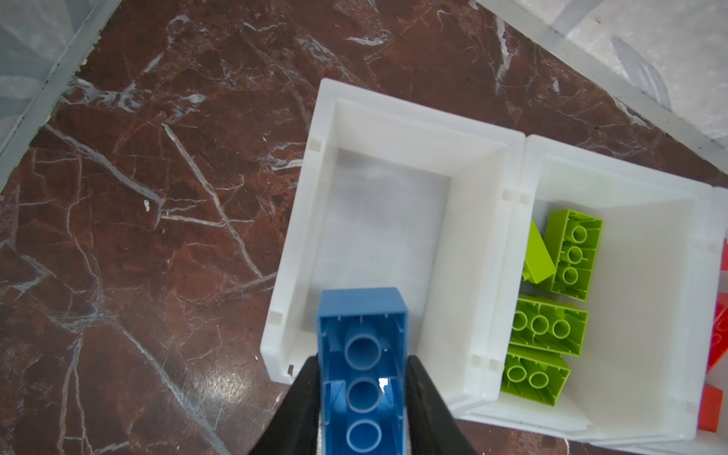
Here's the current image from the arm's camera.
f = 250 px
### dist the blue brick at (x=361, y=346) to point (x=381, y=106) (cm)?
I'd say 11.4 centimetres.

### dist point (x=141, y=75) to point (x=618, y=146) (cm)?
I'd say 42.1 centimetres.

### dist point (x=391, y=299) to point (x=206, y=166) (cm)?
I'd say 19.3 centimetres.

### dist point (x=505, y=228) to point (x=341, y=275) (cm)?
I'd say 12.5 centimetres.

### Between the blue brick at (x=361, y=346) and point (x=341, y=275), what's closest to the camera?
It looks like the blue brick at (x=361, y=346) is nearer.

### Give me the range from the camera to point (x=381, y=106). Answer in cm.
14.1 centimetres or so.

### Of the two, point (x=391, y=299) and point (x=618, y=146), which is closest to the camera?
Point (x=391, y=299) sits closer.

